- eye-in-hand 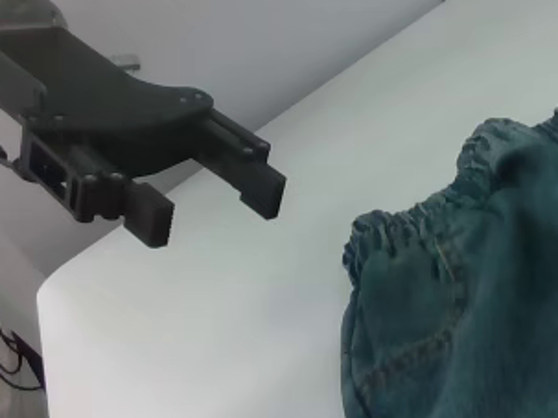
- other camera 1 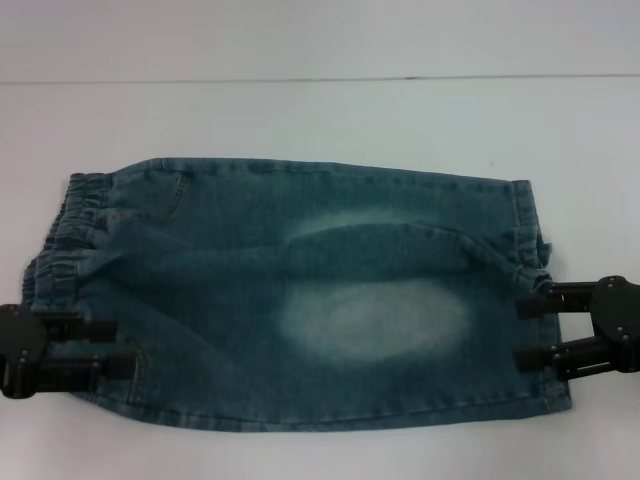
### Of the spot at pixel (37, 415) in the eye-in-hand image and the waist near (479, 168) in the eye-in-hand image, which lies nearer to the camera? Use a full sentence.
Measured from the camera, the closer of the spot at pixel (37, 415) in the eye-in-hand image and the waist near (479, 168) in the eye-in-hand image is the waist near (479, 168) in the eye-in-hand image.

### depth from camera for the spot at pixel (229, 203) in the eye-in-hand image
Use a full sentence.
The estimated depth of the spot at pixel (229, 203) in the eye-in-hand image from the camera is 846 millimetres.

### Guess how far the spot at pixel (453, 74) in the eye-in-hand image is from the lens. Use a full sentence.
Measured from the camera, the spot at pixel (453, 74) in the eye-in-hand image is 802 millimetres away.

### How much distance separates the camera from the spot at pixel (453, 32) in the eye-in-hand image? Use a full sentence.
The image puts the spot at pixel (453, 32) in the eye-in-hand image at a depth of 873 millimetres.

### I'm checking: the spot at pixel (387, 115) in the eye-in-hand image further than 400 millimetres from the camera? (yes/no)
Yes

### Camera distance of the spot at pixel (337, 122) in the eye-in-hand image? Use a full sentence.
The spot at pixel (337, 122) in the eye-in-hand image sits 853 millimetres from the camera.

